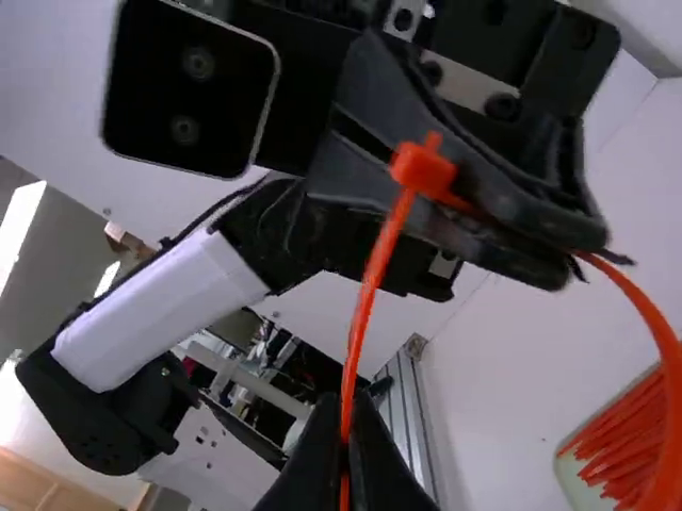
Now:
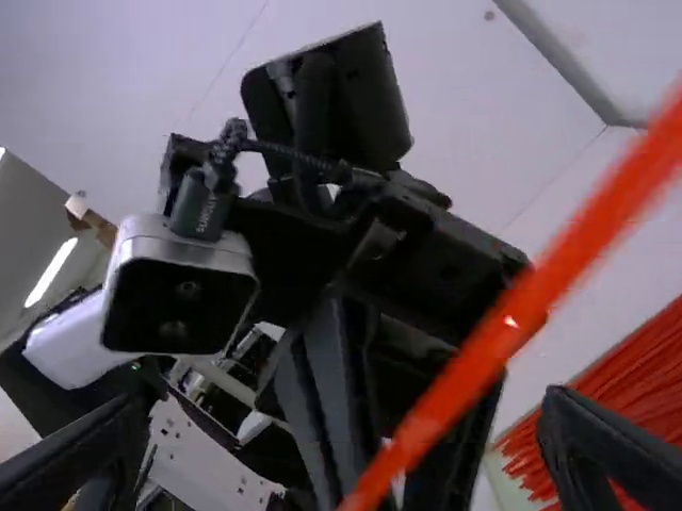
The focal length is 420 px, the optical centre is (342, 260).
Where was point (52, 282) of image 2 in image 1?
hidden
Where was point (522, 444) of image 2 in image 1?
[599, 446]
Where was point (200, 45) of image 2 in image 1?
hidden
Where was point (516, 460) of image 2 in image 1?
[593, 464]
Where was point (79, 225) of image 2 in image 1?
[119, 247]
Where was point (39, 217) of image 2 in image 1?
[83, 245]
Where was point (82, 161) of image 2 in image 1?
[105, 179]
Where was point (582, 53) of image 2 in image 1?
[624, 0]
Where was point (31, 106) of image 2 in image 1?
[53, 130]
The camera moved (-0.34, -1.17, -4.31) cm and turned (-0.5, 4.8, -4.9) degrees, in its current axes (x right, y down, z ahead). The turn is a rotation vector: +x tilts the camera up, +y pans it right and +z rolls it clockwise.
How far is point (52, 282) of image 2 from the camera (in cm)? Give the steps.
In image 1: hidden, so can't triangulate
Depth by eye ≈ 443.7 cm
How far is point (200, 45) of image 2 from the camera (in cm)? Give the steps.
In image 1: hidden, so can't triangulate
Depth by eye ≈ 71.3 cm
